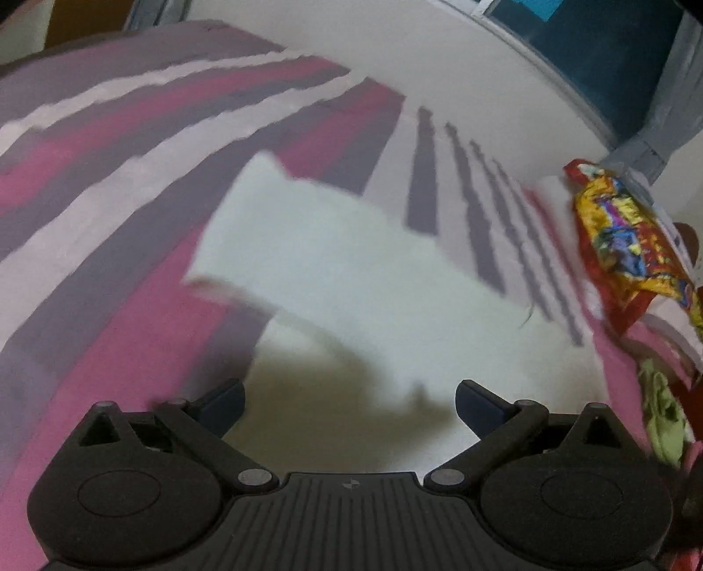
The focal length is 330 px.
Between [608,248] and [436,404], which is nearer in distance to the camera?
[436,404]

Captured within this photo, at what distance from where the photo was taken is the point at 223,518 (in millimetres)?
47

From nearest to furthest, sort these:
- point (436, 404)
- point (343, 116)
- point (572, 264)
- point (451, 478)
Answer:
point (451, 478)
point (436, 404)
point (343, 116)
point (572, 264)

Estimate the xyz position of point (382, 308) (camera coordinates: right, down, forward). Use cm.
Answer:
(2.3, 0.3, 23.9)

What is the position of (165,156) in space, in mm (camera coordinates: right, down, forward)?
(-168, -133, 240)

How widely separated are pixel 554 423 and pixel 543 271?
541 mm

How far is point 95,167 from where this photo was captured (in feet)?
0.64

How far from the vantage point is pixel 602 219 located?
61.7 cm

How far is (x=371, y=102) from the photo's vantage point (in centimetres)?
70.7

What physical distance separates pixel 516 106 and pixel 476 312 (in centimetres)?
101.3

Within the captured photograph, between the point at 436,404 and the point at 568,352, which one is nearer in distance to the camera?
the point at 436,404

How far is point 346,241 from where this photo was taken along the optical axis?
0.863 feet

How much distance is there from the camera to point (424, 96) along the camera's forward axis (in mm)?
939

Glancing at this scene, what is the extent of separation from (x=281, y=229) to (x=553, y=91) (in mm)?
1184

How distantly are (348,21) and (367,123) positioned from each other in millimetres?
638

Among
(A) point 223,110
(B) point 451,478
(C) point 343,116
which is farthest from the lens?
(C) point 343,116

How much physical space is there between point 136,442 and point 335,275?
18.5 cm

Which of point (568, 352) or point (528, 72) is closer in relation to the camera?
point (568, 352)

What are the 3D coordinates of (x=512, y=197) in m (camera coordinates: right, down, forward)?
(0.428, -0.283, 0.770)

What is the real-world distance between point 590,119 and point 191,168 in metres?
1.34

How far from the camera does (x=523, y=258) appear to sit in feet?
1.63

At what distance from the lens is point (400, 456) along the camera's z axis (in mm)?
173

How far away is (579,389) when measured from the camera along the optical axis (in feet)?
1.10
